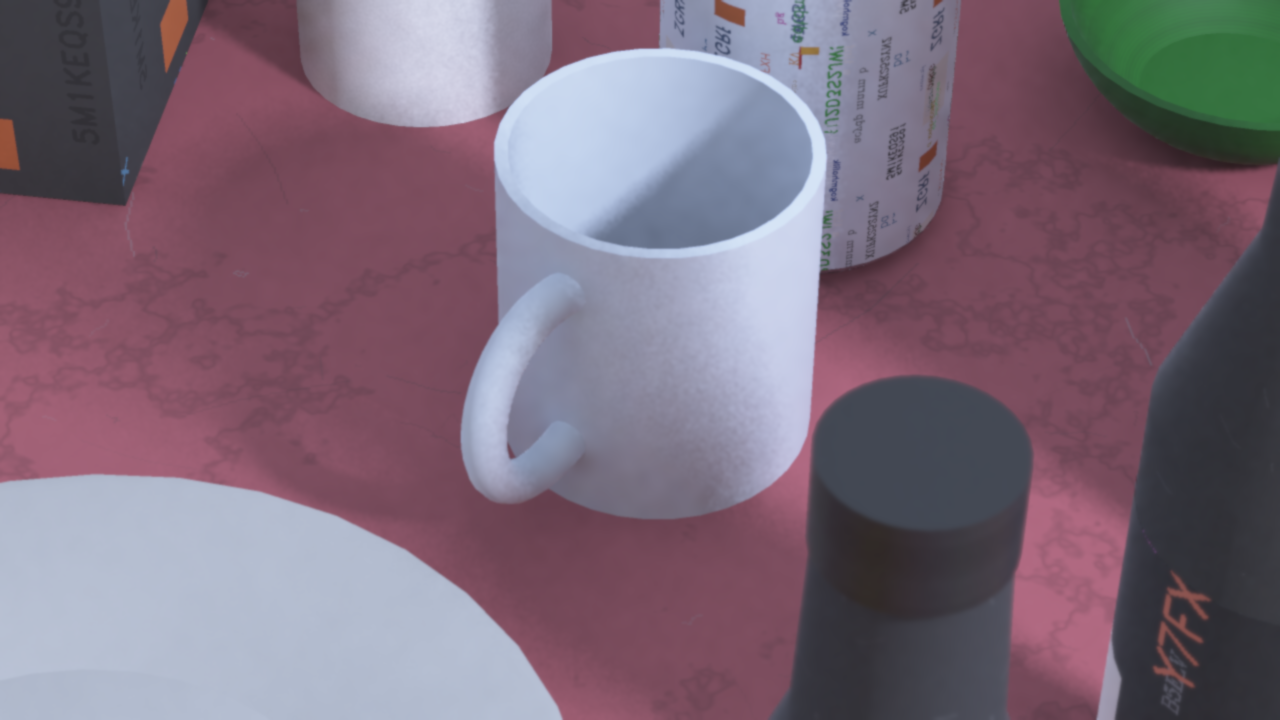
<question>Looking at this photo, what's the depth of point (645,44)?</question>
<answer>879 mm</answer>
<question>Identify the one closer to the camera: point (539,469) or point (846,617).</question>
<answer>point (846,617)</answer>
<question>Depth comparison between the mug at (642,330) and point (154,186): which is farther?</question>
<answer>point (154,186)</answer>
